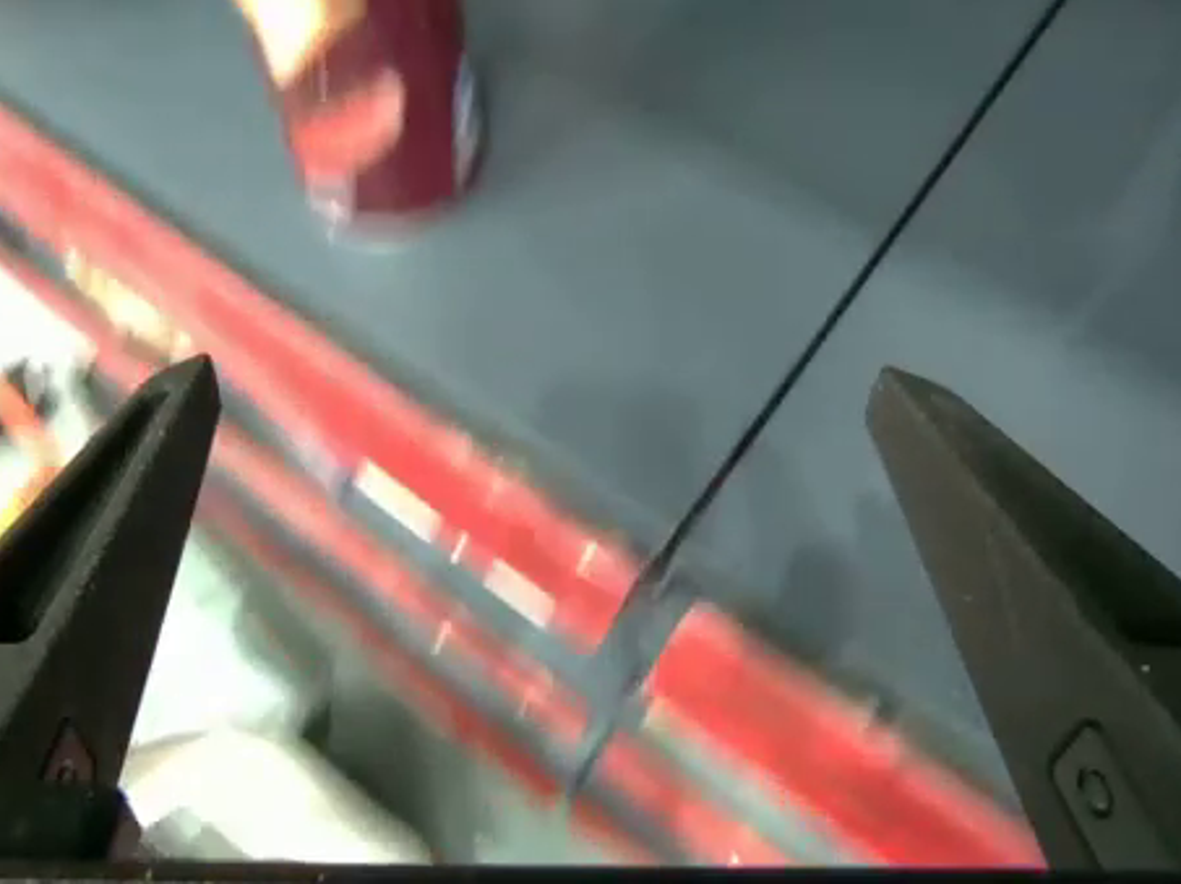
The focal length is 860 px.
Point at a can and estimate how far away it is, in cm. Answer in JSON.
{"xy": [350, 9], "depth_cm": 21.9}
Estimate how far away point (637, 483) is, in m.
0.251
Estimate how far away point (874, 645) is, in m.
0.227
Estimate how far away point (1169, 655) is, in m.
0.075
